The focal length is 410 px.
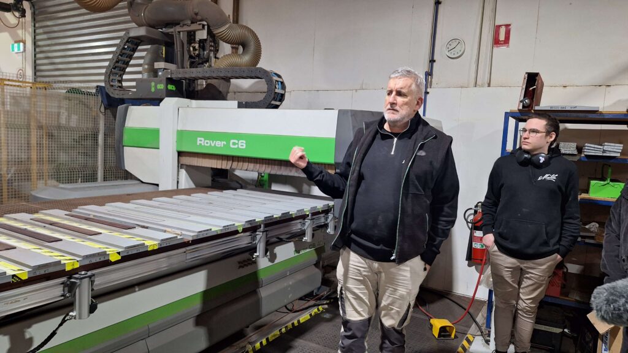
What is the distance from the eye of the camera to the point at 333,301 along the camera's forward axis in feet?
11.1

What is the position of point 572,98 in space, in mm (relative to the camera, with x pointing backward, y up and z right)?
(-3236, 616, 2054)

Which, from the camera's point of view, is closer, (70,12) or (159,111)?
(159,111)

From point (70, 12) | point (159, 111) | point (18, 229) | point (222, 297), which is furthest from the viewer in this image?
point (70, 12)

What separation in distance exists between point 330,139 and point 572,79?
213cm

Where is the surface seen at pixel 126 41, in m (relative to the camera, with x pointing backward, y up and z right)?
(-3.72, 1.23, -1.72)

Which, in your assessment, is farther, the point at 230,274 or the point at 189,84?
the point at 189,84

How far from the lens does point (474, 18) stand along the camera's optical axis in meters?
3.55

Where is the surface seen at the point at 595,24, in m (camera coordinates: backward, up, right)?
(-3.14, 1.17, 2.17)

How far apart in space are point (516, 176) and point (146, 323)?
84.8 inches

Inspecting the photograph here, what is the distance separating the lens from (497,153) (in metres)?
3.52

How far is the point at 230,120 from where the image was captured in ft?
9.54

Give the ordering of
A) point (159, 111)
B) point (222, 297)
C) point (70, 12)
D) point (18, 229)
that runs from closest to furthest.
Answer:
point (18, 229)
point (222, 297)
point (159, 111)
point (70, 12)

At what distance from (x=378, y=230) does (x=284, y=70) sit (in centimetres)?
307

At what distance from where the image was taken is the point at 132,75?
517 centimetres

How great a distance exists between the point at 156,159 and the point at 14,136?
1.54 metres

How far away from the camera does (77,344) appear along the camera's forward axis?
151 centimetres

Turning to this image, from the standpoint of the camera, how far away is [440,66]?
372 centimetres

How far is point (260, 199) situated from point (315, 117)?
0.66m

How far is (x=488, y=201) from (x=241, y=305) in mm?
1666

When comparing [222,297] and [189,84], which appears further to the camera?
[189,84]

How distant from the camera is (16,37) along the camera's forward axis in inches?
254

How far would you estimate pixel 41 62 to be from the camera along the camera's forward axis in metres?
6.26
